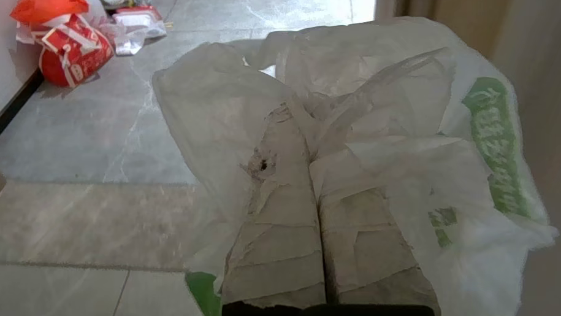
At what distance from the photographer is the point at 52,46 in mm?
1262

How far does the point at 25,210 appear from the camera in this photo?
103.8 centimetres

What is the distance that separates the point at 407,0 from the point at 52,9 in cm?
121.8

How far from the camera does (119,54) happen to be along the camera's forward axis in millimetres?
1537

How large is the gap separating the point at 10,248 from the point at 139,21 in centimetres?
97.7

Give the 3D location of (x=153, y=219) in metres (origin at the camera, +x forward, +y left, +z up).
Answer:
(0.993, 0.318, -0.153)

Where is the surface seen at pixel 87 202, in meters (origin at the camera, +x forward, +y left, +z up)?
(1.044, 0.513, -0.117)

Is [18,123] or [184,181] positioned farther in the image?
[18,123]

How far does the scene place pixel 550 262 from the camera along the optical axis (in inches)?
17.27

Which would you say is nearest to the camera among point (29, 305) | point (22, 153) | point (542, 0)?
point (542, 0)

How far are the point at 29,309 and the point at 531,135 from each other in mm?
984

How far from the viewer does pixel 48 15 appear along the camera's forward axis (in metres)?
1.241

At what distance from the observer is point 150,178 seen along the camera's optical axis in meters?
1.084

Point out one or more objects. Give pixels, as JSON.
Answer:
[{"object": "trash bag", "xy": [369, 120]}]

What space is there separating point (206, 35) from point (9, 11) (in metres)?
0.683

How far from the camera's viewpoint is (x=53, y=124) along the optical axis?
127.3 cm

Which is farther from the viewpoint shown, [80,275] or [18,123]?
[18,123]

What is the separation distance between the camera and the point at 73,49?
4.300 feet
